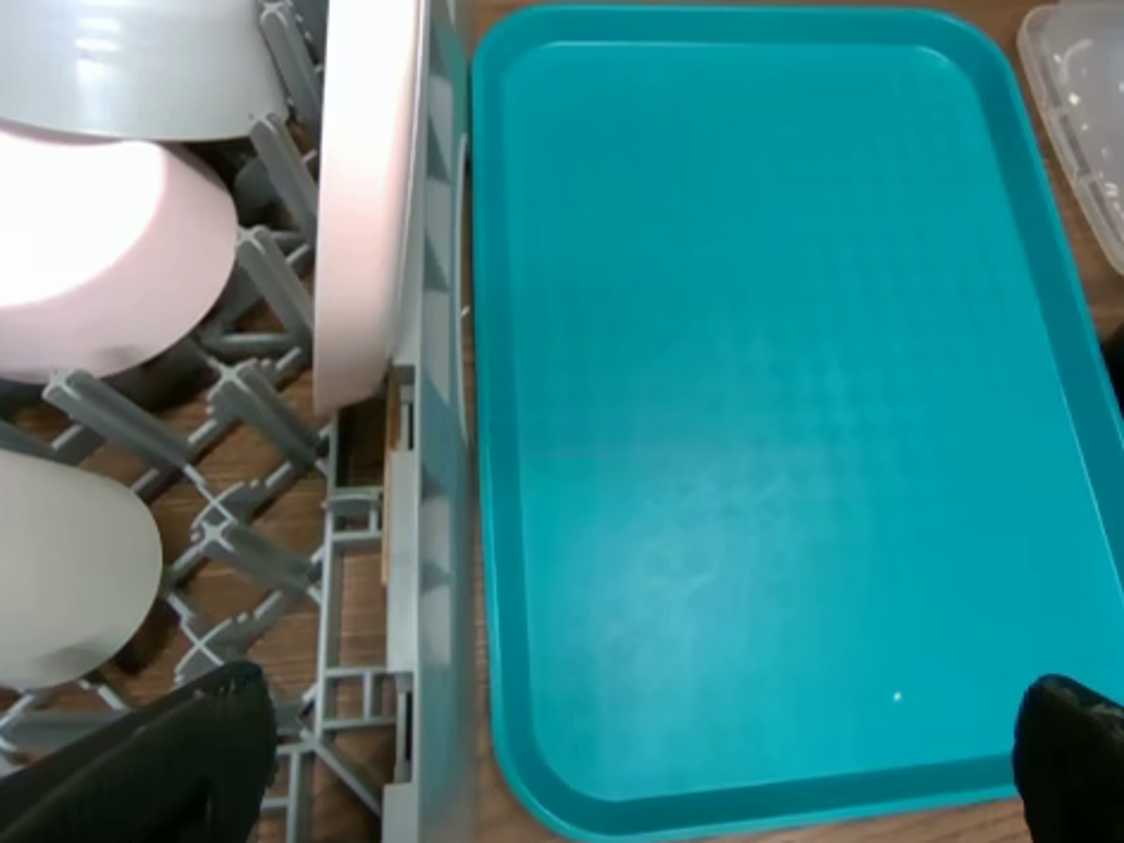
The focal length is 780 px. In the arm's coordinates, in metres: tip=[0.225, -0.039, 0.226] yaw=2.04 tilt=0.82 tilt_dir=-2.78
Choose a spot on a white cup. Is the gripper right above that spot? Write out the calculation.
White cup: pixel (22, 552)
Spot straight below the gripper: (576, 718)
Error right in the image ≈ -0.164 m
Error up in the image ≈ 0.042 m
Image right, in the arm's axes = (cos(yaw), sin(yaw)) = (cos(2.04), sin(2.04)) = (-0.452, 0.892)
Image up, in the arm's axes = (-sin(yaw), cos(yaw)) = (-0.892, -0.452)
Move = error right · image right + error up · image up = -0.164 · (-0.452, 0.892) + 0.042 · (-0.892, -0.452) = (0.037, -0.165) m
Target = tip + move = (0.225, -0.039) + (0.037, -0.165) = (0.262, -0.204) m
Length of the move = √(0.037² + (-0.165)²) = 0.169 m
Lined up (within 0.02 m)? 0.169 ≥ 0.02, so no
